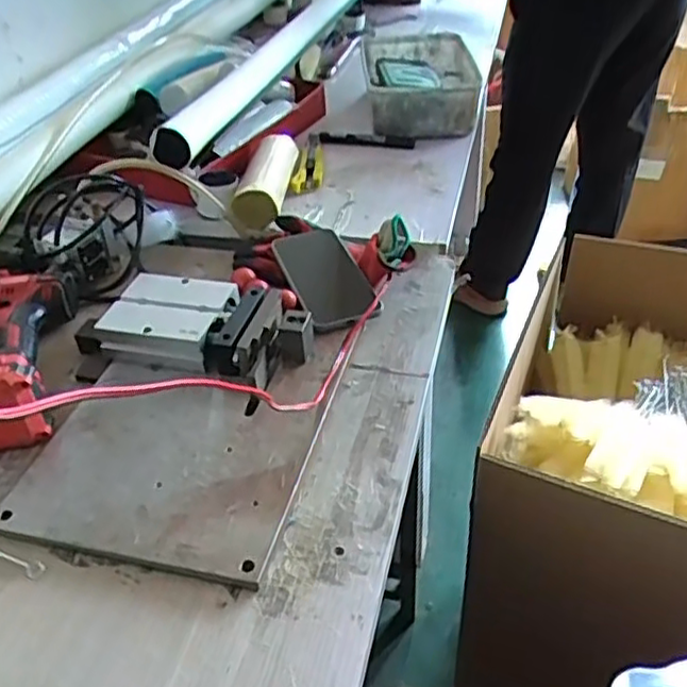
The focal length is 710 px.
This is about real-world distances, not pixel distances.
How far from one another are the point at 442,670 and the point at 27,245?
0.900m

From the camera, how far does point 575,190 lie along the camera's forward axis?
5.470 feet

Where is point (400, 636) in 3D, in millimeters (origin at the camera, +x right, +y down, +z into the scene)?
(93, 478, 1156)

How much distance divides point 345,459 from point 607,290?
1.761 ft

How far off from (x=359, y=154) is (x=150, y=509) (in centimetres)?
66.8

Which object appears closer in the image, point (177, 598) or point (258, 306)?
point (177, 598)

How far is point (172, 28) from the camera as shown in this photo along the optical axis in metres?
1.291

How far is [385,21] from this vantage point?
5.906 ft

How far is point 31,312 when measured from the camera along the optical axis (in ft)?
2.341

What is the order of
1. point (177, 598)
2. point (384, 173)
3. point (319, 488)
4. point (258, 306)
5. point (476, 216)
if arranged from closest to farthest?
point (177, 598)
point (319, 488)
point (258, 306)
point (384, 173)
point (476, 216)

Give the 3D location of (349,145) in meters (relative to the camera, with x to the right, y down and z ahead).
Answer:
(0.009, -0.302, 1.077)

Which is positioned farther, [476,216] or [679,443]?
[476,216]

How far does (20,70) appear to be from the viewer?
39.66 inches

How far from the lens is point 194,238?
88.7 cm

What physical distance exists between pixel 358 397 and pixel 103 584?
265 millimetres

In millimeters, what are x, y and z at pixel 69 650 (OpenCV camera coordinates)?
(-184, 206, 477)

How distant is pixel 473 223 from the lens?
187.7cm

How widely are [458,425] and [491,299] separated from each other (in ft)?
1.412

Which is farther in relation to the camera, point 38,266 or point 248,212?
point 248,212

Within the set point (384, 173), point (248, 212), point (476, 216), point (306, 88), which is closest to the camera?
point (248, 212)

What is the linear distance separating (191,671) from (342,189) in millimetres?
647

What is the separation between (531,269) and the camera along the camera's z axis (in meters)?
2.077

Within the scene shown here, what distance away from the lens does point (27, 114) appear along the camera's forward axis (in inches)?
36.64
